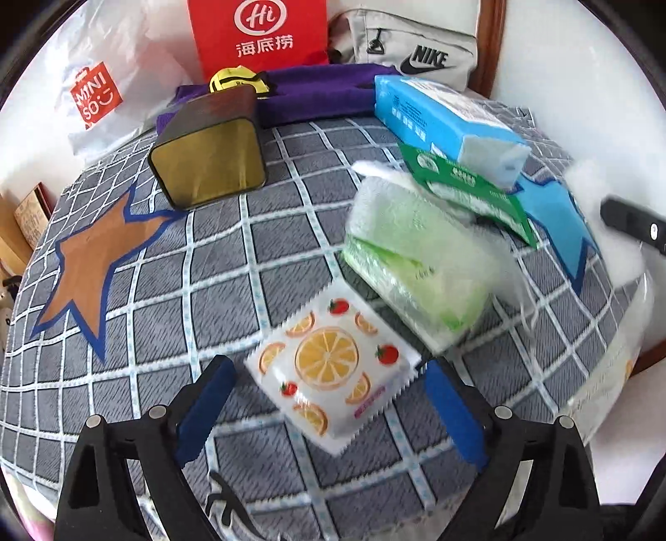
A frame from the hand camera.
Does the camera see the fruit-print packet located at (333, 375) at a greater distance than the spot at (534, 192)? (Y/N)
Answer:
N
Does the camera see the spot at (310, 147) at a greater distance than the spot at (244, 221)? (Y/N)
Answer:
Y
Does the camera see the spot at (290, 138) at a greater distance than the spot at (250, 140)? (Y/N)
Answer:
Y
Please tell me the depth of the spot at (290, 234) as seen from the camera. Give it in inches. Just the number.
Answer:
6.0
The spot at (164, 224) — depth? Give it in inches. Just the number.
Answer:
6.5
Please estimate how far the spot at (250, 140) lies from the fruit-print packet located at (333, 375). Give it in inches. Just the number.
Answer:
6.0
Measure the spot at (164, 224) to the spot at (244, 221), straight line. Give it in inches. Just the number.
Answer:
2.8
